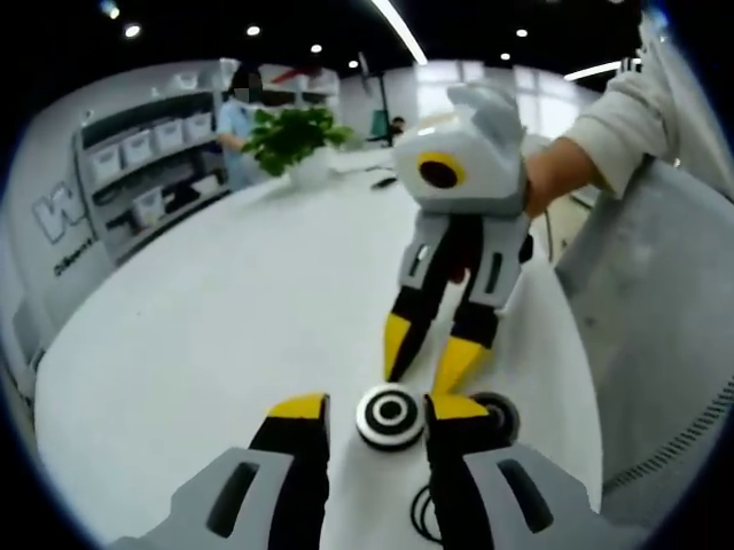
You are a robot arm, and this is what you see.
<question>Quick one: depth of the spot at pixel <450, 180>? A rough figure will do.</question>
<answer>Close to 13 centimetres.</answer>
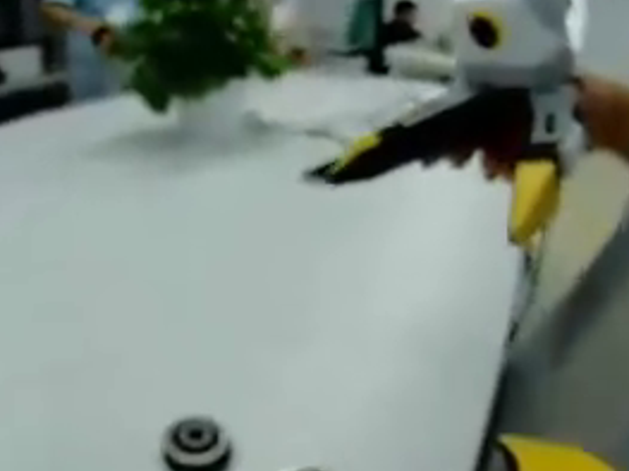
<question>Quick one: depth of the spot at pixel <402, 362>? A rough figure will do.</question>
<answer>Close to 41 centimetres.</answer>
